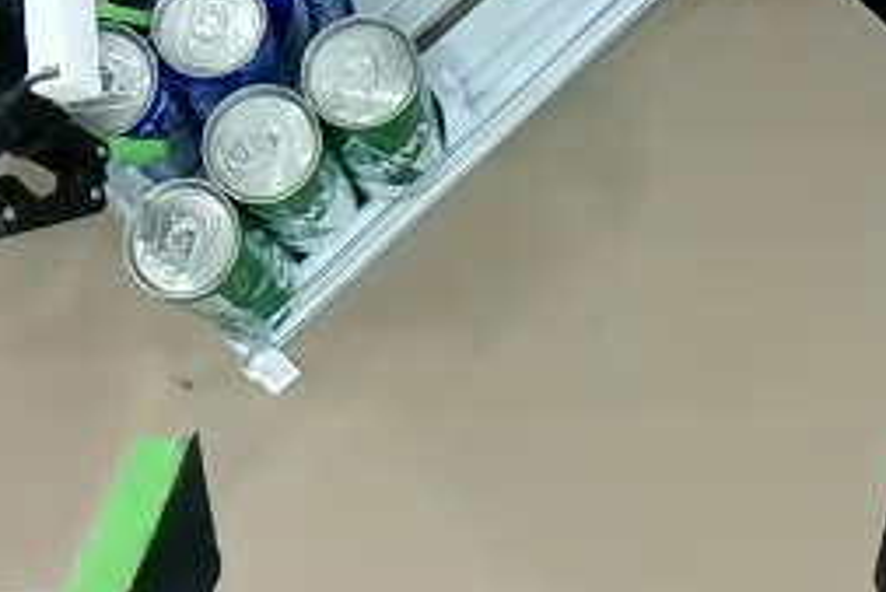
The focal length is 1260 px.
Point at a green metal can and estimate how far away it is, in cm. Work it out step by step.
Pixel: (267, 159)
Opposite edges: (242, 205), (321, 126)
Size in the image = sqrt((321 - 242)^2 + (205 - 126)^2) = 112 px
True size ≈ 4.7 cm
Distance = focal length * true size / size in the image = 1260 * 4.7 / 112 = 52.9 cm
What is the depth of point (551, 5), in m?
0.686
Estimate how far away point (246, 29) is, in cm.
54.5
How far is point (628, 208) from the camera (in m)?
0.660
